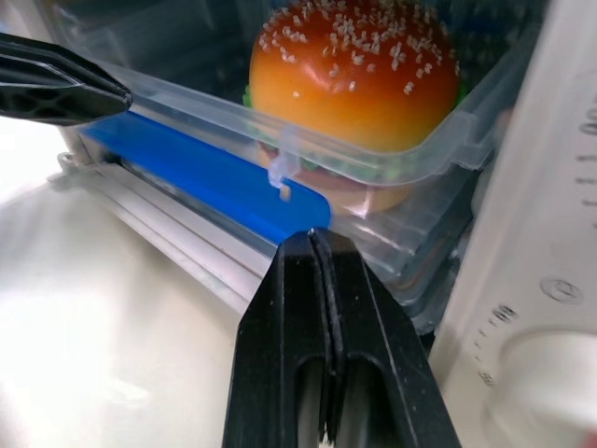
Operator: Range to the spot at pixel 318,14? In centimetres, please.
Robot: Around 14.6 cm.
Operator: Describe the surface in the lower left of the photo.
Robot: It is a smooth, pale, slightly shiny surface.
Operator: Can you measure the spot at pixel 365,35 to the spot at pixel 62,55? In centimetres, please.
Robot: Around 11.2 cm.
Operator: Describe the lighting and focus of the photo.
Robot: The left side is brightly lit and washed out, and parts of the picture are soft or blurry.
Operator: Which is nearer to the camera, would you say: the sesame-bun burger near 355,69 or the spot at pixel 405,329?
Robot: The spot at pixel 405,329.
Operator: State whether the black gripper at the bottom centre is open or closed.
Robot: Closed, with its fingertips together
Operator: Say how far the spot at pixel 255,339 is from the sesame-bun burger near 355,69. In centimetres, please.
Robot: Around 10.9 cm.
